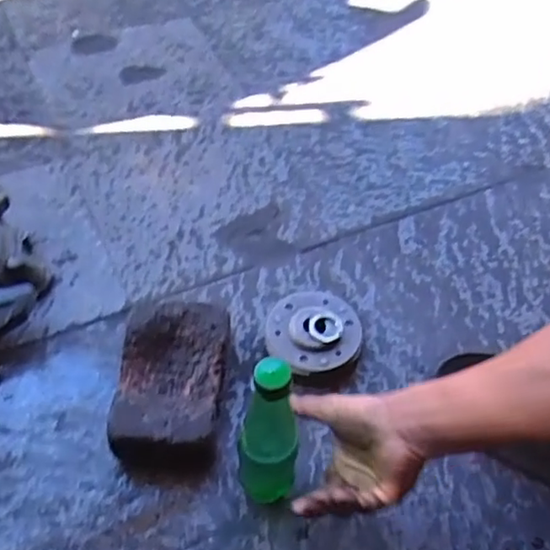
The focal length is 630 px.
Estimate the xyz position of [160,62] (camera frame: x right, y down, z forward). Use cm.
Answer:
(-18.6, -34.5, 107.8)

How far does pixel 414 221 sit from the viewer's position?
0.876 m

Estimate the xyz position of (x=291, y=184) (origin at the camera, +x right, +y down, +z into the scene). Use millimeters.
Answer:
(24, -127, 904)

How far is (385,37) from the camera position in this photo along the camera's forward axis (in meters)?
1.160

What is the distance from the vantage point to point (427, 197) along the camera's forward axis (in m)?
0.900

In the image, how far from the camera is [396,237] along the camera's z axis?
854 millimetres

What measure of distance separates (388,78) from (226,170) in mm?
444

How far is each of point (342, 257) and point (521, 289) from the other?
0.238 metres

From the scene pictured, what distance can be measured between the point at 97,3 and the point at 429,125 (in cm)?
62.4

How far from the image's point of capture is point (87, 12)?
115.0cm

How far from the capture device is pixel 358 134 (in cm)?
97.9

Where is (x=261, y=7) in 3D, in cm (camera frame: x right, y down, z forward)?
(-2.2, -47.4, 116.9)

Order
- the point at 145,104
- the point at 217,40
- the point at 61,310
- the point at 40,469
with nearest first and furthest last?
the point at 40,469
the point at 61,310
the point at 145,104
the point at 217,40

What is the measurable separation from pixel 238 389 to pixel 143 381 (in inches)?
4.05

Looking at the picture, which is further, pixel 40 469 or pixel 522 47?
pixel 522 47

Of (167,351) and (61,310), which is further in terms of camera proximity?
(61,310)

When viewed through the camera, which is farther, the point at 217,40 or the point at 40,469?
the point at 217,40

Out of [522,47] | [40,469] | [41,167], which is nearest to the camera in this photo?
[40,469]

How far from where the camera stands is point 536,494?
0.624 meters

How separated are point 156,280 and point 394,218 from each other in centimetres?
33.7

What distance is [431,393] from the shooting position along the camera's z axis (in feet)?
1.638

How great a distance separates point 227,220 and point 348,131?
10.17 inches

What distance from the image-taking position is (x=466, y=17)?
126.5 centimetres
